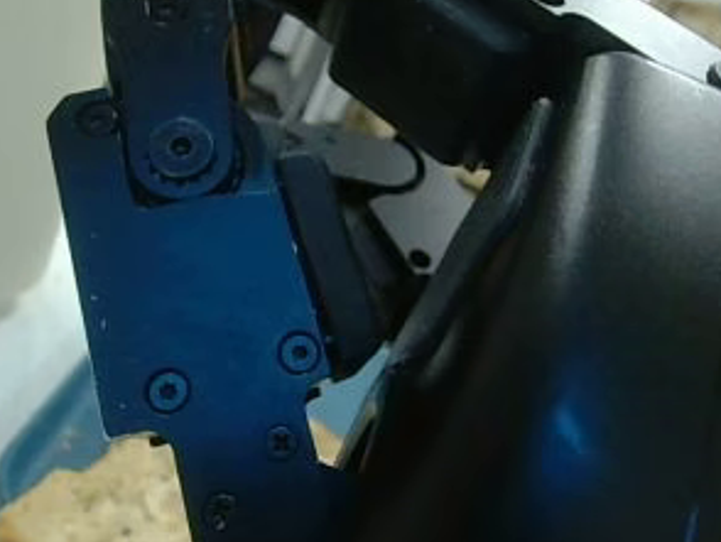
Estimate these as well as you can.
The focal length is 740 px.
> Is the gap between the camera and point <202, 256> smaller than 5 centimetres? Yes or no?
No
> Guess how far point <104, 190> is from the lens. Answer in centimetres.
Around 7.8 centimetres
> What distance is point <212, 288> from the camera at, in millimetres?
Around 78 millimetres
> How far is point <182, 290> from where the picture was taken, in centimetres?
Around 7.8 centimetres
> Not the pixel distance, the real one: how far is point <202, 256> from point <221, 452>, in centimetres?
Around 2.0 centimetres
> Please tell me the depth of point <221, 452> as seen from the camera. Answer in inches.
Around 3.0 inches
